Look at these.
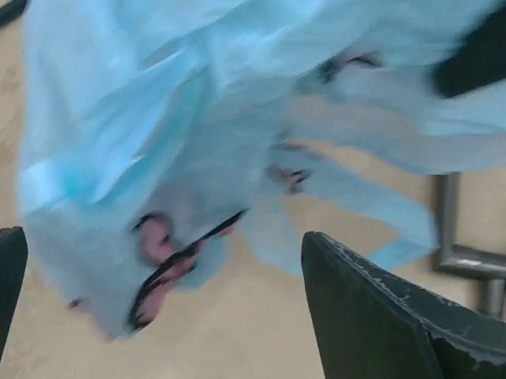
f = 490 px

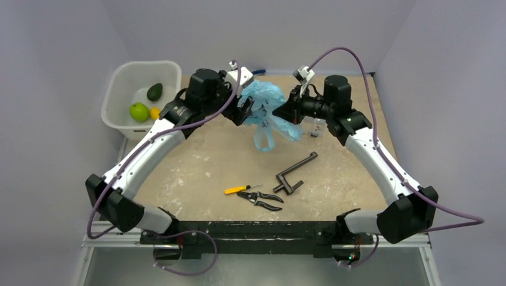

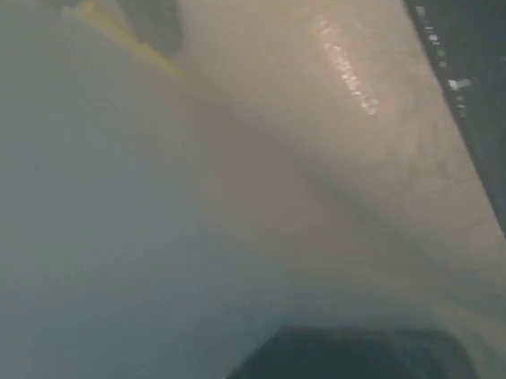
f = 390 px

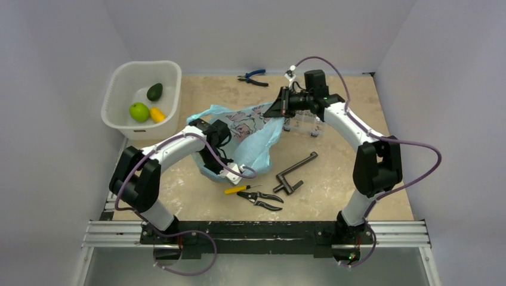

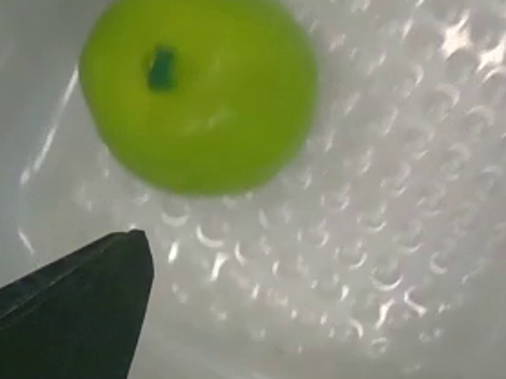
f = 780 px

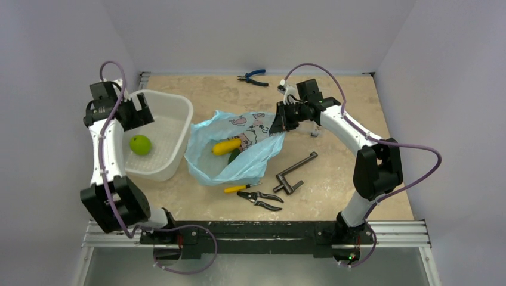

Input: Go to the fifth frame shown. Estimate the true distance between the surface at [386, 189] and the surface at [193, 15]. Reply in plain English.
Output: Approximately 12.1 centimeters.
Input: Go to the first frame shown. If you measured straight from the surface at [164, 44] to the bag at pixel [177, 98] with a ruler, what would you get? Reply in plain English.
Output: ~1.4 centimeters
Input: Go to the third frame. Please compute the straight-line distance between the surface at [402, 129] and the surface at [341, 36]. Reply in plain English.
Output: My estimate is 6.0 centimeters.
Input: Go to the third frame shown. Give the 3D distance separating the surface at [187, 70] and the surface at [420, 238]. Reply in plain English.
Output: About 16.4 centimeters, straight-line.
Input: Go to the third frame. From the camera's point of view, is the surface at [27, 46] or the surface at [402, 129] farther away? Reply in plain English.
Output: That would be the surface at [402, 129].
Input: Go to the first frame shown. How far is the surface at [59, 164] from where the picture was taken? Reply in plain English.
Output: 12.6 centimeters or so.
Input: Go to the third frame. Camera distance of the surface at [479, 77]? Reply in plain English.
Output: Around 19.9 centimeters.
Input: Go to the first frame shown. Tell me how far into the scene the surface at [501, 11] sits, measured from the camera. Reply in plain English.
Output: Close to 14.0 centimeters.
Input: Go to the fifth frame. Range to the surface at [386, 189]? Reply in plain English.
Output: It's 33.1 centimeters away.
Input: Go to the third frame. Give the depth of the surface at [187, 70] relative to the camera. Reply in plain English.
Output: 17.5 centimeters from the camera.
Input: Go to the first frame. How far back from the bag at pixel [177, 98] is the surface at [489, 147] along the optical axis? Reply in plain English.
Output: Depth difference is 5.2 centimeters.
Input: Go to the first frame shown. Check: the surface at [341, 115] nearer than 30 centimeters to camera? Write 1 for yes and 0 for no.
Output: 1
